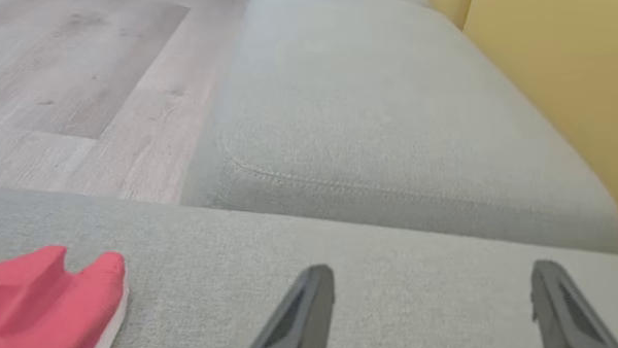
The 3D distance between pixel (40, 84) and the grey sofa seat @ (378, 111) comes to 1068mm.
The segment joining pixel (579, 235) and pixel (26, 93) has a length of 1298mm.
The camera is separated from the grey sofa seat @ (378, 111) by 666mm.
